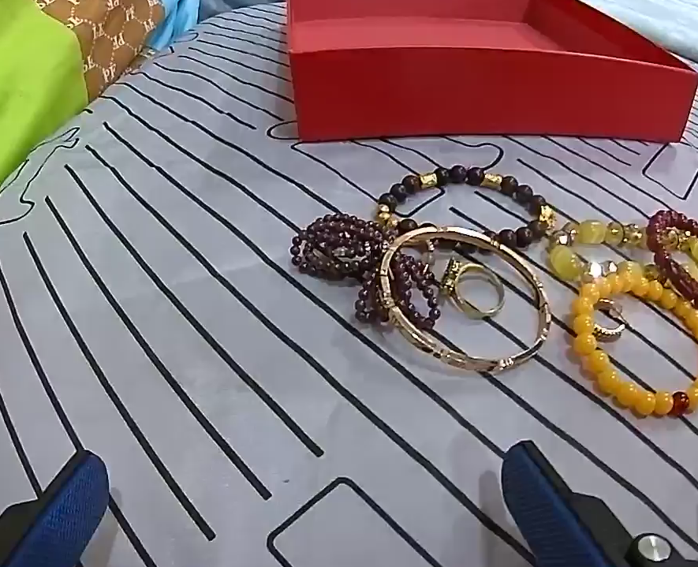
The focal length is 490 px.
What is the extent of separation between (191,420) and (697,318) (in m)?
0.19

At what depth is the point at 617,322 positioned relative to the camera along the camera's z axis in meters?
0.16

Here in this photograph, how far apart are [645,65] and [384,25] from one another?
0.795 feet

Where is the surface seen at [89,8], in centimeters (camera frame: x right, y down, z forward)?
(-19.2, -21.6, 29.0)

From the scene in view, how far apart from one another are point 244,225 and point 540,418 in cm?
13.3

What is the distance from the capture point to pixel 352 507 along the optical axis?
0.12 metres

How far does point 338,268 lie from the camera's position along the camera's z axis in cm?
17.0

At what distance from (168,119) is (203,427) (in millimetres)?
204

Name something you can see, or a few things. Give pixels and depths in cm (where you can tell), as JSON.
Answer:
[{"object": "thin gold bangle", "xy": [467, 300]}, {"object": "empty red box", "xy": [490, 99], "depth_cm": 22.7}, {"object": "yellow bead bracelet", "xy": [648, 340]}]

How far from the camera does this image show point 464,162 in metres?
0.22

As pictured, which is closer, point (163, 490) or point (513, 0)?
point (163, 490)

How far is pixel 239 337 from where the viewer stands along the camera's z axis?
156 mm

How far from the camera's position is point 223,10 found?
0.48 metres

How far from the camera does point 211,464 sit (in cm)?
12.4

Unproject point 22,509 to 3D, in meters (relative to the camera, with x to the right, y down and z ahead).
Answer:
(-0.065, 0.045, 0.073)

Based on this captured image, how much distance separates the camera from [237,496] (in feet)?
0.39

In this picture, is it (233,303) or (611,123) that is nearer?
(233,303)

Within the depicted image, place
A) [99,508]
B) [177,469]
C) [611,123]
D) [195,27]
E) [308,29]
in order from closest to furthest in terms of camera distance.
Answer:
[99,508] < [177,469] < [611,123] < [308,29] < [195,27]
